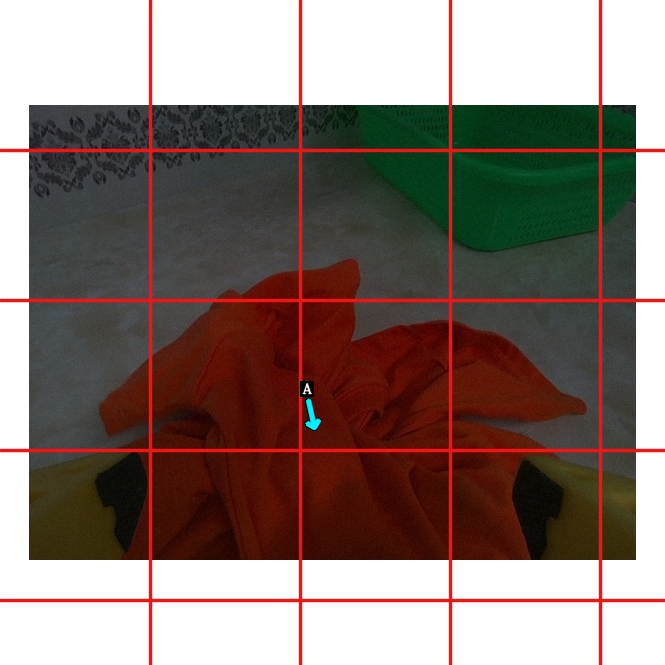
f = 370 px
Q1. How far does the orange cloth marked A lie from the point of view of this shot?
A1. About 169 mm.

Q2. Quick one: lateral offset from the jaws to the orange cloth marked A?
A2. Left: 7 mm.

